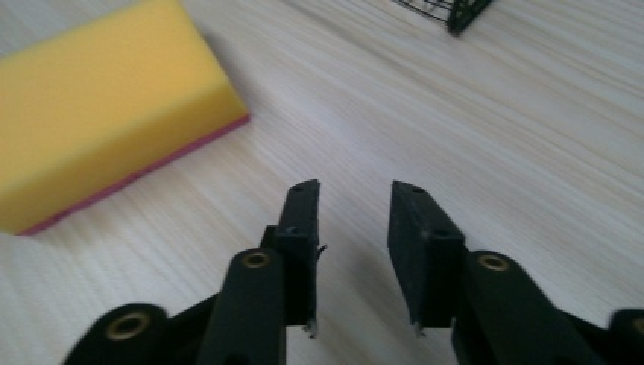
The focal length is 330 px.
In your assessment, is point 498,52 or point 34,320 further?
point 498,52

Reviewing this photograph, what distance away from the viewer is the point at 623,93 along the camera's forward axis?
14.8 cm

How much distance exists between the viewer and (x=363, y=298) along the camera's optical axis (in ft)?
0.41

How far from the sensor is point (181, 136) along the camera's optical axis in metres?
0.14

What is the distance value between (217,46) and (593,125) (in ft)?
0.61

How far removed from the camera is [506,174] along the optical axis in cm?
13.8

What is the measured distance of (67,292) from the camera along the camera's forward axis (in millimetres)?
134

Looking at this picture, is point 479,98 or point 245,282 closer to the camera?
point 245,282

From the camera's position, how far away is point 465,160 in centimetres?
14.2

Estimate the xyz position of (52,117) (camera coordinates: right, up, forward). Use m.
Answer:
(-0.106, 0.026, 0.129)

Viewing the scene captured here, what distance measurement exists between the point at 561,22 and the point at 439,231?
162 mm

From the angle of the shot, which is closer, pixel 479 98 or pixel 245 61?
pixel 479 98

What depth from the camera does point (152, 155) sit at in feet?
0.47

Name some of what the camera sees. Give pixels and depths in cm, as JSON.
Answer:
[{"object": "yellow sponge", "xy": [107, 107], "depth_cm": 13.0}]

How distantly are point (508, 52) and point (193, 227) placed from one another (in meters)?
0.17

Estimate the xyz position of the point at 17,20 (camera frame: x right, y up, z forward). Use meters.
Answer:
(-0.185, 0.099, 0.200)

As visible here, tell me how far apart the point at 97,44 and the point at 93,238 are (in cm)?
8.4

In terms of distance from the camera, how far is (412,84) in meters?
0.16
